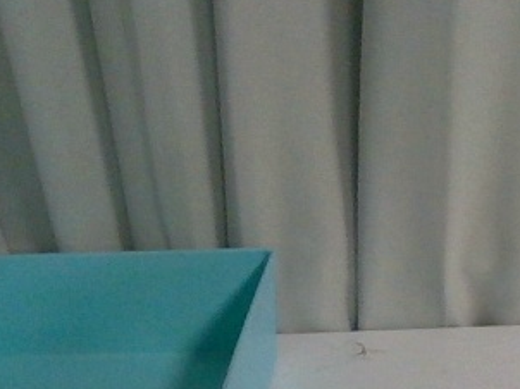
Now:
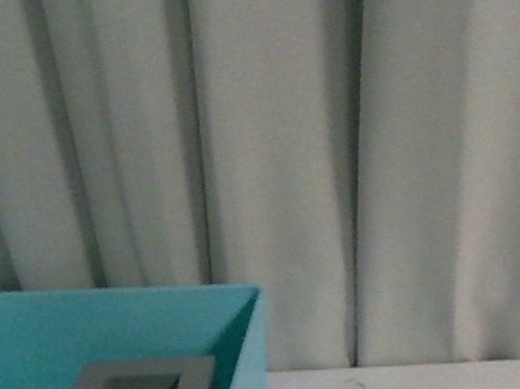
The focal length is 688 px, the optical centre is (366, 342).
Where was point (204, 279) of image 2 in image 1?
[221, 246]
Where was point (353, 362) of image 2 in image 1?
[354, 326]
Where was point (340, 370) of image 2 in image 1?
[341, 333]
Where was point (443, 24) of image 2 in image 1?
[432, 17]
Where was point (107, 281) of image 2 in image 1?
[136, 247]
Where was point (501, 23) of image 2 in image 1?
[483, 16]
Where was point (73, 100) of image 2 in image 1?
[111, 81]
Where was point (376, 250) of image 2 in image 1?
[374, 220]
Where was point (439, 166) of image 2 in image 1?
[430, 143]
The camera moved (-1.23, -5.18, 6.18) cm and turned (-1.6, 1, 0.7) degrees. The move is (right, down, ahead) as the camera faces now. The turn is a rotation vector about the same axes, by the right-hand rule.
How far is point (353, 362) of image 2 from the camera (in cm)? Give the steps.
Same point in image 1: (354, 326)
Lens distortion: small
Corrected for the turn = (354, 326) rotated by (1.6, -1, -0.7) degrees = (342, 307)
Disparity in y = 307 − 362 = -55 px
Pixels from centre = 307 − 342 = -35 px
Depth = (focal length × move down − pixels from centre × move ahead) ÷ disparity = (688 × (-5.18) − (-35) × 6.18) ÷ (-55) = (-3563.84 − (-216.3)) ÷ (-55) = -3347.54 ÷ (-55) = 60.9 cm
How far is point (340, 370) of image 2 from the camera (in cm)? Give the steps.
Same point in image 1: (341, 333)
Lens distortion: small
Corrected for the turn = (341, 333) rotated by (1.6, -1, -0.7) degrees = (329, 314)
Disparity in y = 314 − 370 = -56 px
Pixels from centre = 314 − 342 = -28 px
Depth = (focal length × move down − pixels from centre × move ahead) ÷ disparity = (688 × (-5.18) − (-28) × 6.18) ÷ (-56) = (-3563.84 − (-173.04)) ÷ (-56) = -3390.8 ÷ (-56) = 60.6 cm
